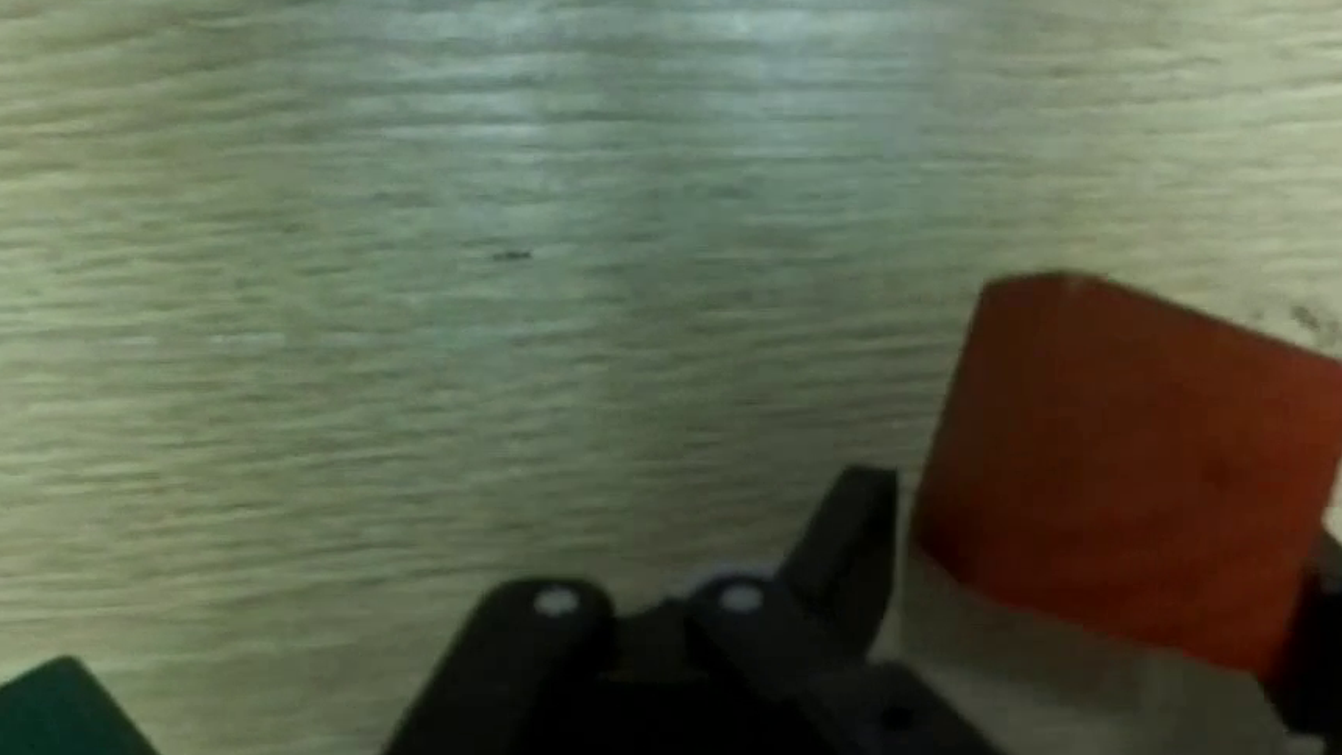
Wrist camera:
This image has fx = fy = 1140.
the orange block width estimate: 4.9 centimetres.
the orange block observed depth: 13.9 centimetres.
